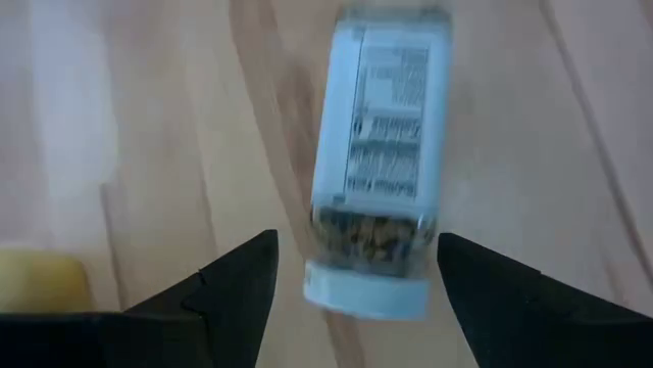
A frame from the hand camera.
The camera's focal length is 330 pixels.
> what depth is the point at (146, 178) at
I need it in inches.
6.6
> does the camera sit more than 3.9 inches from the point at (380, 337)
Yes
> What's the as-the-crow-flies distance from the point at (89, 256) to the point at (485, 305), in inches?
7.2
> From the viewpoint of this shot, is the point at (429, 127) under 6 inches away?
Yes
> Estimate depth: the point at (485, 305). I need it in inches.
3.2
